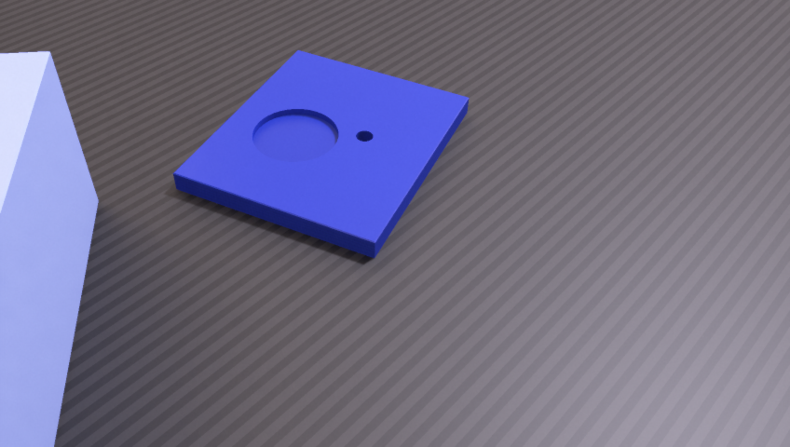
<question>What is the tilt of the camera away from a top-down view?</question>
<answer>around 45 degrees</answer>
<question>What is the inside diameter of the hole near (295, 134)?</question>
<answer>around 48 millimeters</answer>
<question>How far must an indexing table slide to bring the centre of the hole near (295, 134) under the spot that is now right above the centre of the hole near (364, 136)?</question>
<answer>around 39 millimeters</answer>
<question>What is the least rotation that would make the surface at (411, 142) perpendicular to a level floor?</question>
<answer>around 90 degrees</answer>
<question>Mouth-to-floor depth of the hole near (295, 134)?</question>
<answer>around 4 millimeters</answer>
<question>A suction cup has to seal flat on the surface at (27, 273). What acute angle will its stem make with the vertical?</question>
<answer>around 90 degrees</answer>
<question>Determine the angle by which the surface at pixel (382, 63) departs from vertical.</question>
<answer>around 90 degrees</answer>
